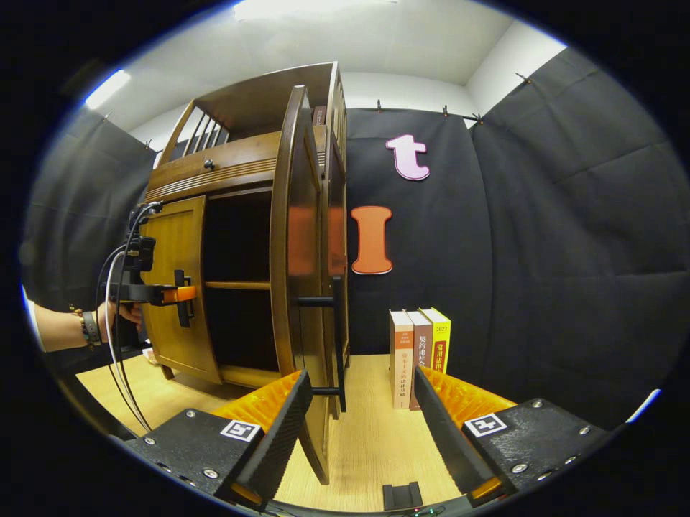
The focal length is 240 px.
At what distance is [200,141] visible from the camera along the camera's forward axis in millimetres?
704

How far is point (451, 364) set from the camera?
0.86m

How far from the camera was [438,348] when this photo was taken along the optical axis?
43.5 centimetres

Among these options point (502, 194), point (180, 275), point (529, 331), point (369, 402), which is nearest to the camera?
point (180, 275)

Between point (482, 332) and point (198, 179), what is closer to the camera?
point (198, 179)

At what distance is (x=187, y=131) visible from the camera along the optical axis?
107.8cm

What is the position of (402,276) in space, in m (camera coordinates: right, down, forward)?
(0.229, 0.080, 0.901)

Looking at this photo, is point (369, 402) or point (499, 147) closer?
point (369, 402)

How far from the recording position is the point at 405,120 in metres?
0.96

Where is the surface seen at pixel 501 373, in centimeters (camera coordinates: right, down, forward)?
(70.6, 59.7, 75.0)

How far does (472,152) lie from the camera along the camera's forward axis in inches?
35.97

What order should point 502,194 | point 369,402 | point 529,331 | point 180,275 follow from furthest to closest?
point 502,194 → point 529,331 → point 369,402 → point 180,275

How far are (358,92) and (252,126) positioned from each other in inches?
25.21

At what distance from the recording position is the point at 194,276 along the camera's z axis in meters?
0.45

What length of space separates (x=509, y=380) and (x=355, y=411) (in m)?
0.76

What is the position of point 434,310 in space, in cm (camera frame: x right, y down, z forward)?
(23.8, 15.8, 56.9)

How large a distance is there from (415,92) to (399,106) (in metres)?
0.22

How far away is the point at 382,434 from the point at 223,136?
145.4 cm

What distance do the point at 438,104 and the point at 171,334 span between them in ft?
5.54

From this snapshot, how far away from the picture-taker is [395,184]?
92.5 centimetres

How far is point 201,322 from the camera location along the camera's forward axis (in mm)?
445

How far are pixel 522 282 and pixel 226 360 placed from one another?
1082 millimetres

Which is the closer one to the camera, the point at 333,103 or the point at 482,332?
the point at 333,103
